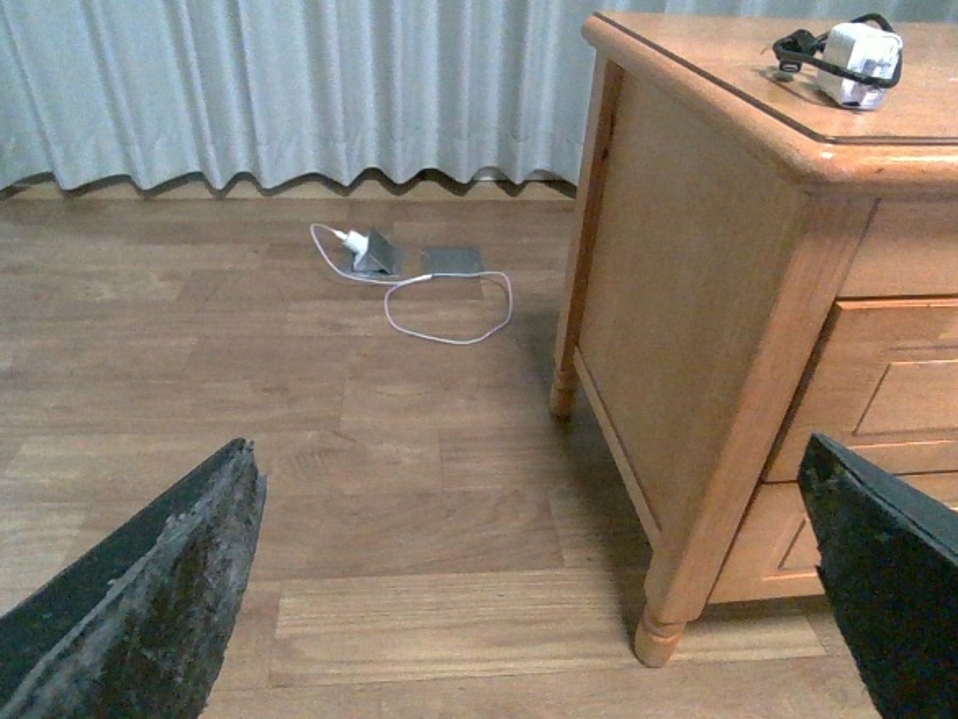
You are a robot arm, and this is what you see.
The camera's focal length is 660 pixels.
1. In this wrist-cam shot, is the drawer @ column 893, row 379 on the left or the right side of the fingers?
Right.
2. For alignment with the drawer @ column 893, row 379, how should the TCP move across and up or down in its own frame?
Right 27.6 centimetres / down 16.7 centimetres.
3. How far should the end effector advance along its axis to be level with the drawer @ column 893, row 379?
27.4 centimetres.
